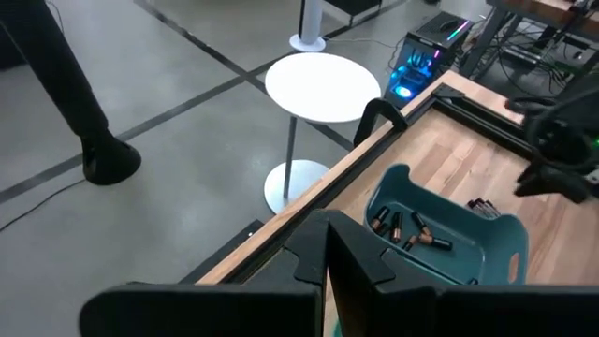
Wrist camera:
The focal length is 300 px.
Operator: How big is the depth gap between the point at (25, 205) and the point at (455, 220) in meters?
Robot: 0.86
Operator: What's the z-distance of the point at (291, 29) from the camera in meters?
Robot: 2.72
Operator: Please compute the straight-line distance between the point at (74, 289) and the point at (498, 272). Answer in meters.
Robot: 1.41
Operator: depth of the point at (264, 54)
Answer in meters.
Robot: 2.41
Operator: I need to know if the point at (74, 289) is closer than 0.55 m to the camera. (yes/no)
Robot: No.
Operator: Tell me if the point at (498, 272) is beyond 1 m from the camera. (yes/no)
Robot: No.
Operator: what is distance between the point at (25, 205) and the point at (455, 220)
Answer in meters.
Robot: 1.73
